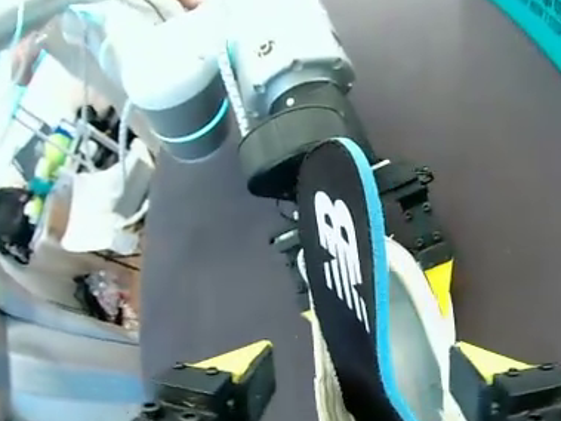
which one is more distant the spot at pixel x=514, y=187 or the spot at pixel x=256, y=319 the spot at pixel x=256, y=319
which one is more distant the spot at pixel x=289, y=285 or the spot at pixel x=274, y=76 the spot at pixel x=289, y=285
which one is more distant the spot at pixel x=536, y=49 or the spot at pixel x=104, y=186 the spot at pixel x=104, y=186
Give me the range from the camera to the spot at pixel x=203, y=276. (Unit: m) Roughly is fine. 0.38 meters
what is distance between the spot at pixel x=203, y=276 and the spot at pixel x=104, y=186
(Unit: m) Roughly is fine. 1.51 meters
